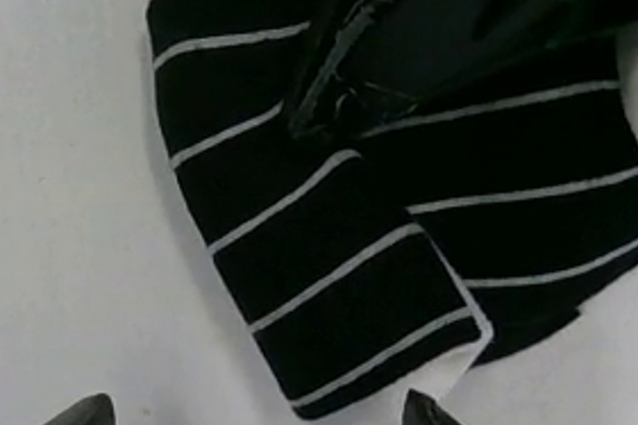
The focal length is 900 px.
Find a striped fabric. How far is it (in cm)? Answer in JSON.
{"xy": [502, 203], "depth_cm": 17.3}
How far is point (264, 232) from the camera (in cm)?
16.2
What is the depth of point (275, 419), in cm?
19.0
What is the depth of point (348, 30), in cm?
13.5
